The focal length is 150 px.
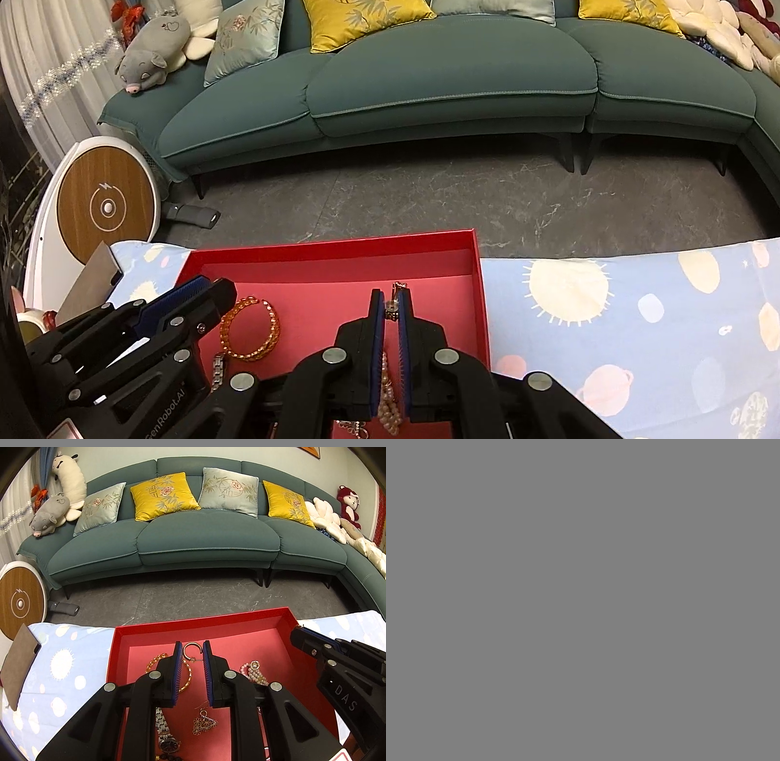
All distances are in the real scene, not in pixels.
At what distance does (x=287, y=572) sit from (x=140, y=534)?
107.5cm

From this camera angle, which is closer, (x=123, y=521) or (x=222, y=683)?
(x=222, y=683)

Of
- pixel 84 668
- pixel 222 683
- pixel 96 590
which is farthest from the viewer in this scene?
pixel 96 590

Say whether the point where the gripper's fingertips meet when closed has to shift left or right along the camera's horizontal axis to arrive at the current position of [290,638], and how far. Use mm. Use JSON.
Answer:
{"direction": "right", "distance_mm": 95}

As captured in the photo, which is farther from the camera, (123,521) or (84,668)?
(123,521)

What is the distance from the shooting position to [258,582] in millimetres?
916

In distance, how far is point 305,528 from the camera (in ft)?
2.251

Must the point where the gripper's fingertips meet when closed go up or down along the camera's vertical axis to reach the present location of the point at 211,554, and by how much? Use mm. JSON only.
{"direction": "up", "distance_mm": 278}

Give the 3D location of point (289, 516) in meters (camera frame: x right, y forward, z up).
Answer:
(0.678, 0.748, 0.664)

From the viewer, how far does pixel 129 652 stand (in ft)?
0.639

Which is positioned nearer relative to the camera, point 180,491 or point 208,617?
point 208,617

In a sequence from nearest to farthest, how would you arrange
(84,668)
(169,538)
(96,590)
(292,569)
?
(84,668) → (169,538) → (292,569) → (96,590)

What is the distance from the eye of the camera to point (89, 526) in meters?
0.751

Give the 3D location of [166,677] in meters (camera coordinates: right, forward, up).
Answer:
(-0.015, 0.079, -0.039)

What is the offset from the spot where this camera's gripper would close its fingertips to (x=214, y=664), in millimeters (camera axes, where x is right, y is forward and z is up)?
(13, -44, 1)

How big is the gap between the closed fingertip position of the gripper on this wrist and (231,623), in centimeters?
7.9

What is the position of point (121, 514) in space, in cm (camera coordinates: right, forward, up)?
(-52.3, 84.0, 69.0)

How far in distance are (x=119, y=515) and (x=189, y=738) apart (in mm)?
1220

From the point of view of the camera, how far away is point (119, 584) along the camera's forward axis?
0.949 metres

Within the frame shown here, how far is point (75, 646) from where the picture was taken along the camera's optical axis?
0.198 metres

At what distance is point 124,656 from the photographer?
17.7cm

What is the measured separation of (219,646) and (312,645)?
0.128 m

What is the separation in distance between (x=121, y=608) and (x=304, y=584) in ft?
4.186

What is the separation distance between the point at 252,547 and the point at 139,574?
776 millimetres

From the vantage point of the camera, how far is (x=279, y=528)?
25.80 inches

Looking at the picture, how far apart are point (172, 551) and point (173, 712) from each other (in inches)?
23.87

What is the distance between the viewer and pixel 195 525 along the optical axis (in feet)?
2.071
